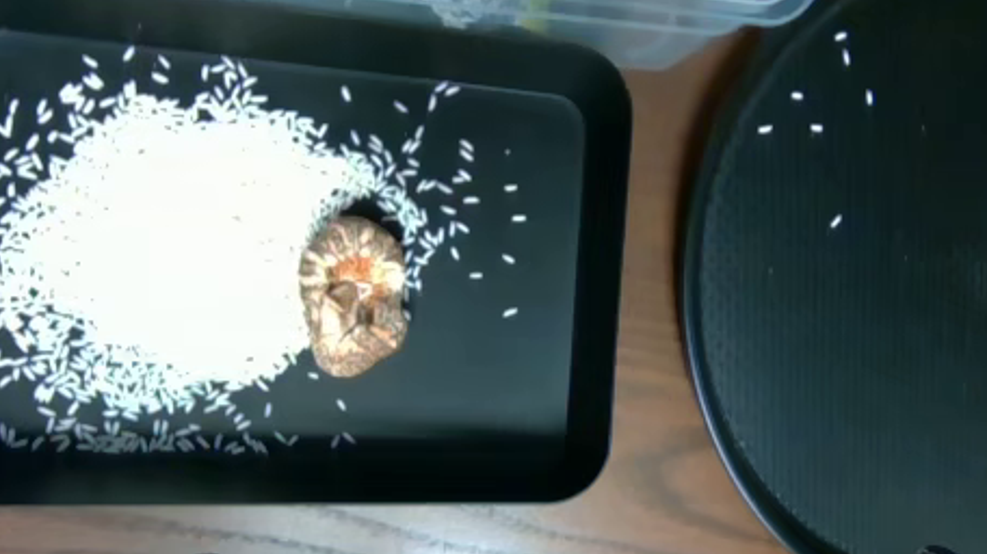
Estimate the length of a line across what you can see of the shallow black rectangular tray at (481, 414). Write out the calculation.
Physical size ≈ 19.5 cm
Edges: (251, 3), (251, 500)
Size in pixels = 500 − 3 = 497 px
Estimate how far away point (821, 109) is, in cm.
34.3
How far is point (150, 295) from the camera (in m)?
0.29
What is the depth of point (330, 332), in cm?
28.0
